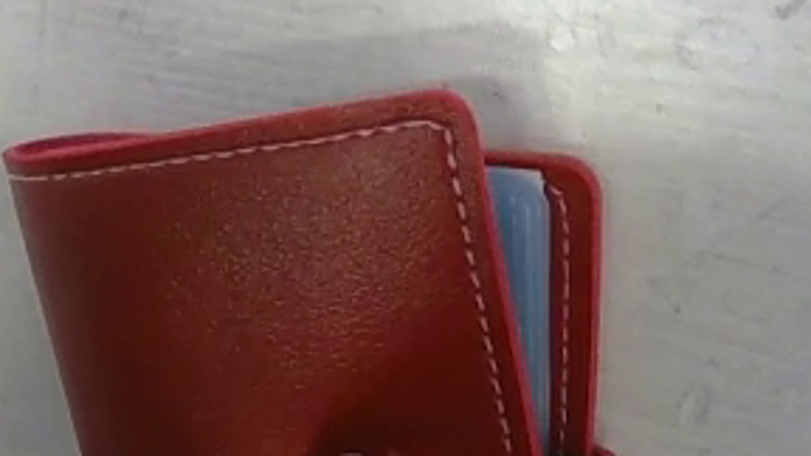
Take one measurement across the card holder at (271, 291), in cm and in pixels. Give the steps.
Physical span ~ 7.5 cm
Opposite edges: (63, 381), (594, 354)
Span in pixels = sqrt((594 - 63)**2 + (381 - 354)**2) = 532 px
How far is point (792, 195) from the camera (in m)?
0.13
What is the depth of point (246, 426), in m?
0.15
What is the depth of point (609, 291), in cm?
14.2
